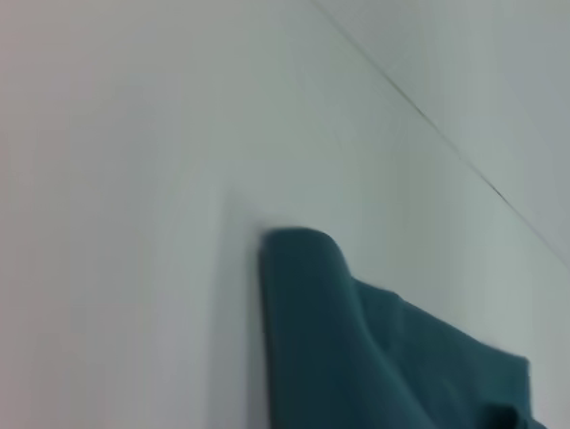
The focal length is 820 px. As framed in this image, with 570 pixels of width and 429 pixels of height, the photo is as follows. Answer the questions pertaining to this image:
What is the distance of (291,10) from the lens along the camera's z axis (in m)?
0.414

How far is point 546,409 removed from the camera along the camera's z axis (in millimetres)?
531

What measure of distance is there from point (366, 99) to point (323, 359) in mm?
186

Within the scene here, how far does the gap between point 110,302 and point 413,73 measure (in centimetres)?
32.2

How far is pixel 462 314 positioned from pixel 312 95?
0.525ft

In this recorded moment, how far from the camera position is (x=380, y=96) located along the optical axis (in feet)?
1.543

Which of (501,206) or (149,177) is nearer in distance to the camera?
(149,177)

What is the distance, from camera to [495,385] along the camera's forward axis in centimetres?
47.3

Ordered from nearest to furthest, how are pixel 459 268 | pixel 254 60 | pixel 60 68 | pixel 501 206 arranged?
pixel 60 68 < pixel 254 60 < pixel 459 268 < pixel 501 206

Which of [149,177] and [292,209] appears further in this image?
[292,209]

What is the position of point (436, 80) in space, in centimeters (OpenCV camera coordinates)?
(10.2, -9.0, 55.4)

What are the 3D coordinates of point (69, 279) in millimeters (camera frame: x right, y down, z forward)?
(-64, 19, 248)

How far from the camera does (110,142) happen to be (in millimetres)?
280

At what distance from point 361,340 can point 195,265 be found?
0.079m

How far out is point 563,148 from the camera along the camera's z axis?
77.3 centimetres

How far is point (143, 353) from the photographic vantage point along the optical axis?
262mm

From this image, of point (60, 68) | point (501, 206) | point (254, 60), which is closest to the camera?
point (60, 68)

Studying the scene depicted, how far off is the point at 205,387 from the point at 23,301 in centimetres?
7.4

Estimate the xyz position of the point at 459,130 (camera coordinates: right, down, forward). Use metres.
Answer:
(0.120, -0.057, 0.560)

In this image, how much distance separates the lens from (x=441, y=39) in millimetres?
585

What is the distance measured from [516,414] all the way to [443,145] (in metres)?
0.174

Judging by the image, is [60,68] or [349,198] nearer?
[60,68]

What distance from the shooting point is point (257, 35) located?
14.92 inches
